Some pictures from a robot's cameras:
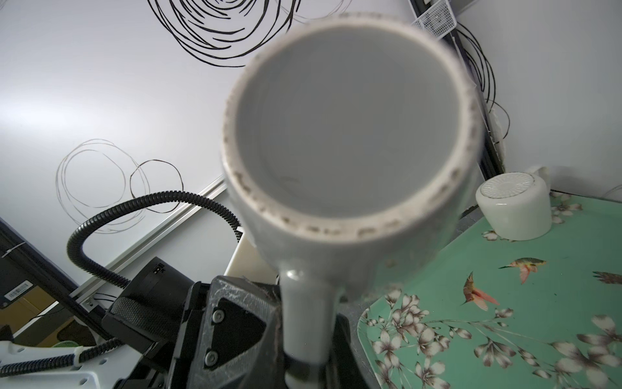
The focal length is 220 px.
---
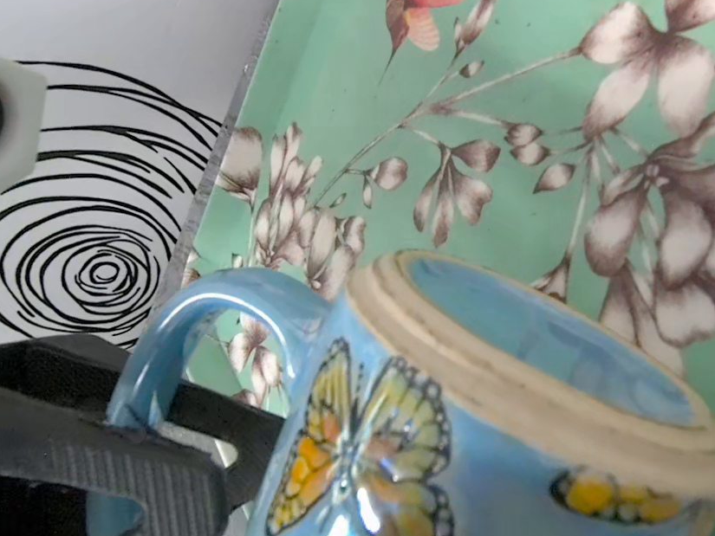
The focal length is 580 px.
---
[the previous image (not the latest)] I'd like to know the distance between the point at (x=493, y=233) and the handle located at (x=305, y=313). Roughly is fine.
Around 21 inches.
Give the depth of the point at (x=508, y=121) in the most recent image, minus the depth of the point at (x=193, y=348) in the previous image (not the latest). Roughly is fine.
2 inches.
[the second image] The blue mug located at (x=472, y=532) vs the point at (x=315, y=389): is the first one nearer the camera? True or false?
True.
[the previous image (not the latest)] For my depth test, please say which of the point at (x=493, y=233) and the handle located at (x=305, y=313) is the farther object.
The point at (x=493, y=233).
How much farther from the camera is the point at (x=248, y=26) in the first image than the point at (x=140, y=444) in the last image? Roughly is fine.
12 inches.
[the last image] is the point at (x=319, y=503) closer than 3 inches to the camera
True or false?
False.
